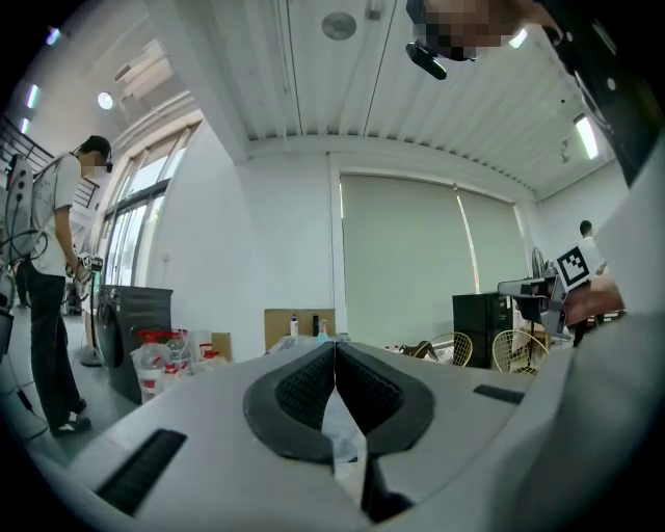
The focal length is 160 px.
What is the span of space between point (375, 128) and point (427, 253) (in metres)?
1.631

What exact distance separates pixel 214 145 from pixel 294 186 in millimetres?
1640

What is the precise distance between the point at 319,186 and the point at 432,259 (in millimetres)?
1553

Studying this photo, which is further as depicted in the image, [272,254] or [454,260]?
[454,260]

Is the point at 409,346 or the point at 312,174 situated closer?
the point at 409,346

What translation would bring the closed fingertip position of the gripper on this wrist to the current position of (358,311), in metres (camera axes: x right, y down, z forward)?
(0.253, 0.426, 1.434)

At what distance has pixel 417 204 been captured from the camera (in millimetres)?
1816

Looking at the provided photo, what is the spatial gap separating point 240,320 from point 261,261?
59.6 cm

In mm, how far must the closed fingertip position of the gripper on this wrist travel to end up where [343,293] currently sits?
1263

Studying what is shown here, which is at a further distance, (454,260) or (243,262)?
(454,260)

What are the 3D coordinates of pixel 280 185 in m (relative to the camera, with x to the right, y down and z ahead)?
(-0.583, -0.864, 1.557)

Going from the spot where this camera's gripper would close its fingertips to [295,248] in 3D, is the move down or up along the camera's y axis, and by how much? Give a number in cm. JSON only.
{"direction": "up", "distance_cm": 19.8}

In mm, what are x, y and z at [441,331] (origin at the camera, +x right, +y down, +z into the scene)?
(1264, 798, 1542)

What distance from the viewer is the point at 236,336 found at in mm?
1264

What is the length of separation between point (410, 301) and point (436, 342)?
610 millimetres

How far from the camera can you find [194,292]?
1.311 m

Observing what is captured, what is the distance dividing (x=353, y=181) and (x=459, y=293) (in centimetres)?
195.3

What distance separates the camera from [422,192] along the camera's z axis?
1.858 m

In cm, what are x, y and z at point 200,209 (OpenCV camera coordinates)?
(-158.5, -65.4, 147.2)

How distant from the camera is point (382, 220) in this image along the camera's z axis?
5.707 ft

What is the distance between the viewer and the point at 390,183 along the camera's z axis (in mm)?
1850

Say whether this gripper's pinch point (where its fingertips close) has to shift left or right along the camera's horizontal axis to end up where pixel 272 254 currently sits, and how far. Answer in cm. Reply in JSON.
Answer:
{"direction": "left", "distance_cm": 58.0}

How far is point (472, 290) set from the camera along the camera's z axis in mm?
1660

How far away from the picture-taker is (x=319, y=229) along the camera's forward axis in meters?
1.486

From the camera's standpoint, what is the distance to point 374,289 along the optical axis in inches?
62.69
